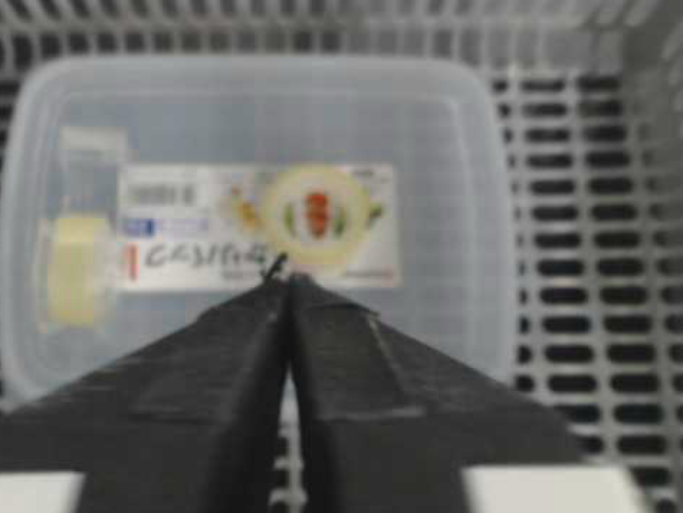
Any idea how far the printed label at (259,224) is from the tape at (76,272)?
7.8 centimetres

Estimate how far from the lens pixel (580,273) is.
44.7 centimetres

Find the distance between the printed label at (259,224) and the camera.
36.5 centimetres

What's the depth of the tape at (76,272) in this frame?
32.0 centimetres

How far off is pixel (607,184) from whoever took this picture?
46.1 centimetres

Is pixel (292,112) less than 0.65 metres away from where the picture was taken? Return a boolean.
true

